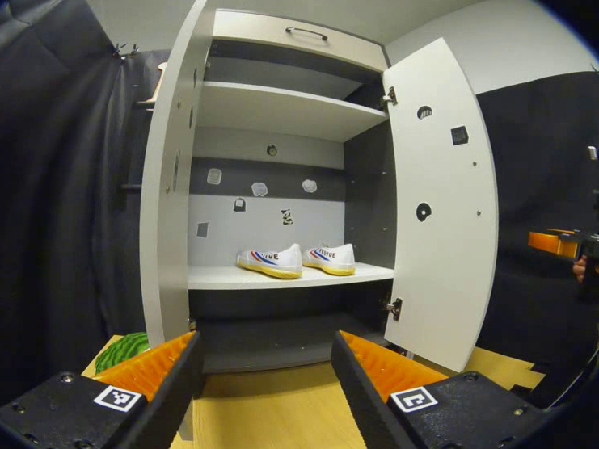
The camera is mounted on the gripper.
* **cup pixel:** Cup not visible.
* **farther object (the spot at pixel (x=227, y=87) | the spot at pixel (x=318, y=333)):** The spot at pixel (x=318, y=333).
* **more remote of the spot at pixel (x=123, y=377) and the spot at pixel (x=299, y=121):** The spot at pixel (x=299, y=121).
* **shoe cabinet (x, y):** (x=285, y=171)
